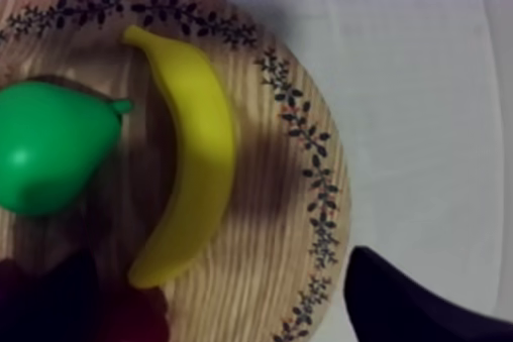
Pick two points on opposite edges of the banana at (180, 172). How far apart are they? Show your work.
True size ≈ 12.5 cm
Endpoints: (177, 41), (183, 271)
Size in pixels = √((183 - 177)² + (271 - 41)²) = 230 px
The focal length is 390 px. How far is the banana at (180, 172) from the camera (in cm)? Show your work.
Depth = focal length × true size / size in pixels = 390 × 12.5 / 230 = 21.2 cm
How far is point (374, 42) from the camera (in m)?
0.261
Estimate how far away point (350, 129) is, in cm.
26.4
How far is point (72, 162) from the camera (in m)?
0.168
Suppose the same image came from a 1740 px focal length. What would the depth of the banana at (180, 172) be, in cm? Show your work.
Depth = focal length × true size / size in pixels = 1740 × 12.5 / 230 = 94.6 cm
